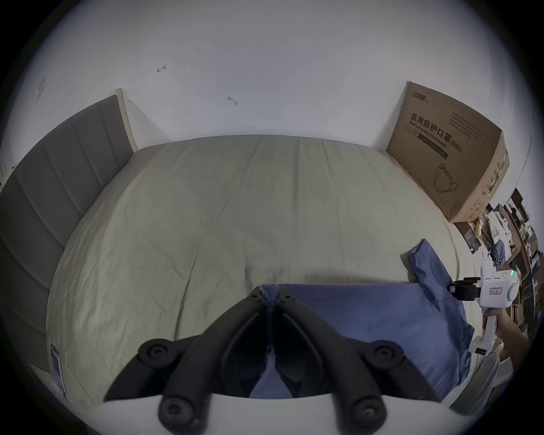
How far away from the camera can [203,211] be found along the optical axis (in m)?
0.348

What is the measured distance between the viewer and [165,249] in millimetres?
275

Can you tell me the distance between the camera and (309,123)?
69.9 centimetres

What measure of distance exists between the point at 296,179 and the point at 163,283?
0.416 metres

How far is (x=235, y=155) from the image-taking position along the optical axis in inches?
21.36

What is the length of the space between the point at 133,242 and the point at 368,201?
2.050 ft

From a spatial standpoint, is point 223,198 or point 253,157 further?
point 253,157

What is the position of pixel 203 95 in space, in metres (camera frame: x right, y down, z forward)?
(-0.308, -0.553, 0.545)

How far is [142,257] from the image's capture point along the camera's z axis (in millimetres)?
255

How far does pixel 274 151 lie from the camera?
1.883 feet

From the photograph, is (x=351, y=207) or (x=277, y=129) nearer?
(x=351, y=207)

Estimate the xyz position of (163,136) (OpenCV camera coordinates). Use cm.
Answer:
(-57.1, -42.7, 64.9)

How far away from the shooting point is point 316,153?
593 millimetres

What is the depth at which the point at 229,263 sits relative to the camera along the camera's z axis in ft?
0.889

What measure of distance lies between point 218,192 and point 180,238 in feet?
0.508

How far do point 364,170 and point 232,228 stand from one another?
21.22 inches

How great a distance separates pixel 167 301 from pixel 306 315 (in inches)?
9.99

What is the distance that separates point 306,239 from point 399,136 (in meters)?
0.926

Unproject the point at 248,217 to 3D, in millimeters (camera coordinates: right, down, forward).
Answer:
(-51, -1, 345)

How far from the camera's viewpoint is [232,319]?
6.9 centimetres

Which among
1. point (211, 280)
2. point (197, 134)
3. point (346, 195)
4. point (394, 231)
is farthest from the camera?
point (197, 134)

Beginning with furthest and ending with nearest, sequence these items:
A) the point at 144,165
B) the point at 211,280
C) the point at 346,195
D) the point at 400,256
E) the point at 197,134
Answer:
the point at 197,134
the point at 144,165
the point at 346,195
the point at 400,256
the point at 211,280

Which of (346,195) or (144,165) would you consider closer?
(346,195)
